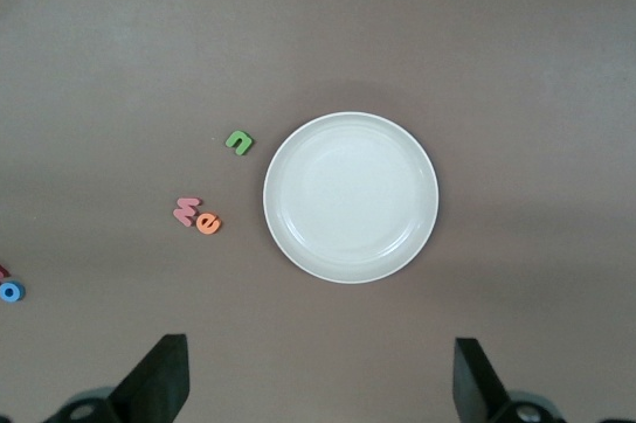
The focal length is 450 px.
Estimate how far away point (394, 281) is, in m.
0.55
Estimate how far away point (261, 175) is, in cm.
53.3
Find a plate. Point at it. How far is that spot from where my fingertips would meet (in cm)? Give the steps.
Where the fingertips would meet: pixel (325, 347), depth ≈ 16.4 cm
Plate: pixel (350, 187), depth ≈ 52.9 cm
Forward = object depth − fingertip depth = 52.9 − 16.4 = 36.5 cm
Right of the fingertips ≈ 0.5 cm
Down from the fingertips ≈ -5.4 cm
Total distance = √(forward² + right² + down²) = √(36.5² + 0.5² + (-5.4)²) = 36.9 cm
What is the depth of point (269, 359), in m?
0.57
